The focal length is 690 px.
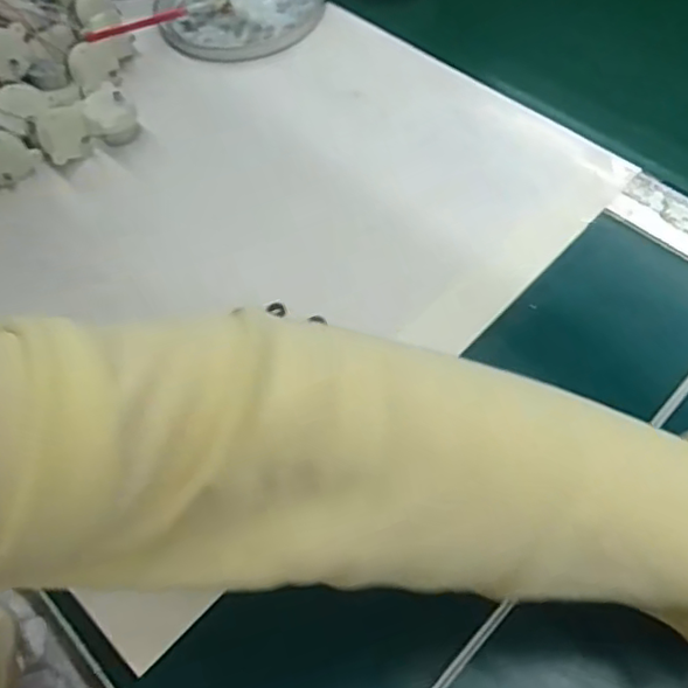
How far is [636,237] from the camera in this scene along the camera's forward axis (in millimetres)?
379

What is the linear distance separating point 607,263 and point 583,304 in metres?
0.032

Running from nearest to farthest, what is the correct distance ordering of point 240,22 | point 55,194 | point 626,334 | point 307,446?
1. point 307,446
2. point 626,334
3. point 55,194
4. point 240,22

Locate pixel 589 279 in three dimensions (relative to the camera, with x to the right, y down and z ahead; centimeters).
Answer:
(13.8, -3.6, 36.9)

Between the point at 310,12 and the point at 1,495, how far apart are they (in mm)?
442

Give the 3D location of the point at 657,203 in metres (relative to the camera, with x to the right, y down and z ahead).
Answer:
(0.188, -0.084, 0.391)

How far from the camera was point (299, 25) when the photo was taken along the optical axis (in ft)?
1.674

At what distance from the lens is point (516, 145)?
0.444m

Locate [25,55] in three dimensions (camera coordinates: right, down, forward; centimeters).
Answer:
(-20.9, -19.3, 47.8)

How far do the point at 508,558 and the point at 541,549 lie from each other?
0.43 inches

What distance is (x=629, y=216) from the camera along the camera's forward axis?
1.278 feet

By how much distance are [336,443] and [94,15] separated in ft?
1.382

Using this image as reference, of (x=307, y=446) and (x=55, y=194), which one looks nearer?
(x=307, y=446)

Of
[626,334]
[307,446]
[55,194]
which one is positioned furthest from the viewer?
[55,194]

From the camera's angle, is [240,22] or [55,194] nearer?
[55,194]

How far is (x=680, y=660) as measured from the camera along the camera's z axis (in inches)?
10.64

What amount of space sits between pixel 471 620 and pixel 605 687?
0.192 ft

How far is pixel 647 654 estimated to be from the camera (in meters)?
0.271

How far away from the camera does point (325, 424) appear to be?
0.212 m

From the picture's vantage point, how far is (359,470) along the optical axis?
21.3 centimetres

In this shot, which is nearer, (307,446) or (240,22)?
(307,446)

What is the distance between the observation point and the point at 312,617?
0.300 meters

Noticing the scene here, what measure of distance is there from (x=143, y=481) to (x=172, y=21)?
42.4 centimetres
